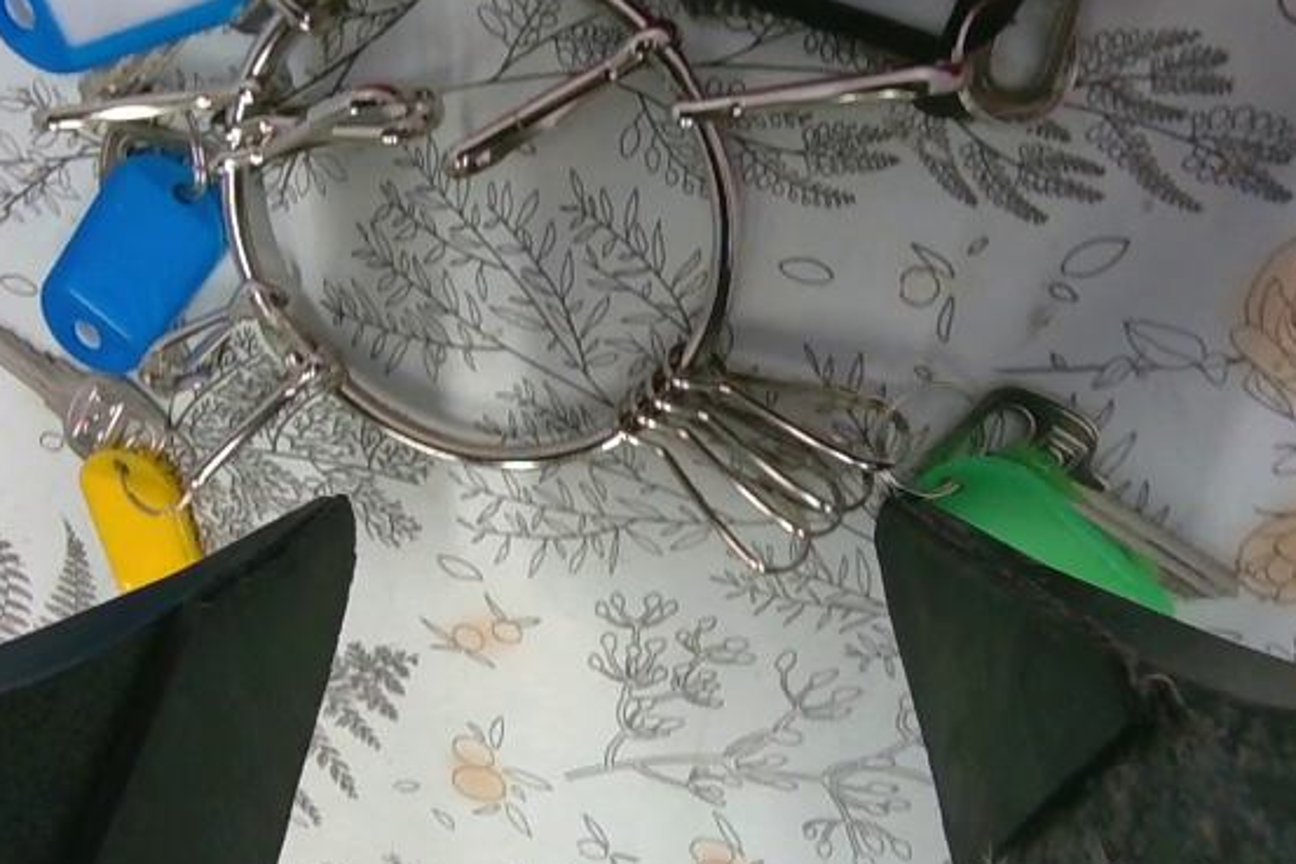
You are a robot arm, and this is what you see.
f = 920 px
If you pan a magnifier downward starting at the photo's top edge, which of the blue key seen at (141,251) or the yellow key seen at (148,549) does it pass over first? the blue key
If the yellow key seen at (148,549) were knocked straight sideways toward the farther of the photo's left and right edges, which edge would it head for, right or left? right
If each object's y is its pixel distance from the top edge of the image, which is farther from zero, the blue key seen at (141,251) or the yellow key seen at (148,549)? the yellow key
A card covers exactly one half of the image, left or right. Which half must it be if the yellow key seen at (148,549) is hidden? left
